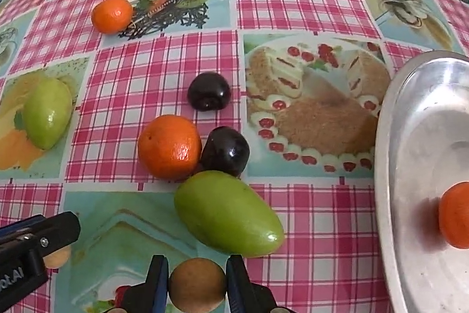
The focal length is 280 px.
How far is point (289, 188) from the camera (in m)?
0.151
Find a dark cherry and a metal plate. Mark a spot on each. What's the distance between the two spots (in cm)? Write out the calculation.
Dark cherry: at (208, 92), depth ≈ 15.6 cm
Metal plate: at (425, 124), depth ≈ 13.8 cm
Gap across the image ≈ 15.4 cm
Depth gap = 15.6 − 13.8 = 1.8 cm
Total distance = √(gap across the image² + depth gap²) = √(15.4² + 1.8²) = 15.5 cm
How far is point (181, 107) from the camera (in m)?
0.178
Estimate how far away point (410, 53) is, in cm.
15.3
